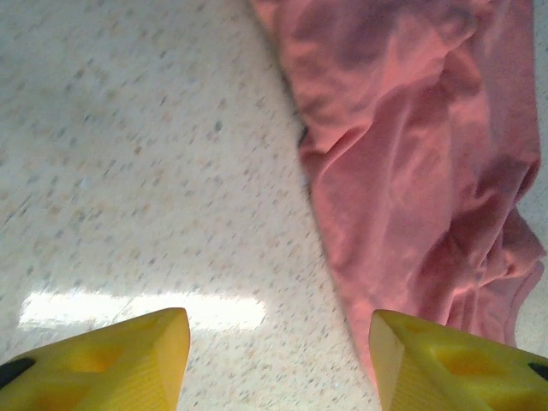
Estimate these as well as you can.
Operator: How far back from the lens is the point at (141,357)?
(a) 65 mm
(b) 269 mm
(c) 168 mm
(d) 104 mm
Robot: a
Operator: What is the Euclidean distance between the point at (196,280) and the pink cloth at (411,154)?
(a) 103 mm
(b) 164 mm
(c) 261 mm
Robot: b
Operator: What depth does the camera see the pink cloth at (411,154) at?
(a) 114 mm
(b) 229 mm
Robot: b
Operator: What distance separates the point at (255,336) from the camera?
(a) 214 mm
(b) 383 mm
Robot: a
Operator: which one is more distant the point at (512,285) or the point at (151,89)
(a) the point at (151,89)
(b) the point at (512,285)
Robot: b
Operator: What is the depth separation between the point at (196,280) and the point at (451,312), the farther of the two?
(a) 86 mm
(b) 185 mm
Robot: a
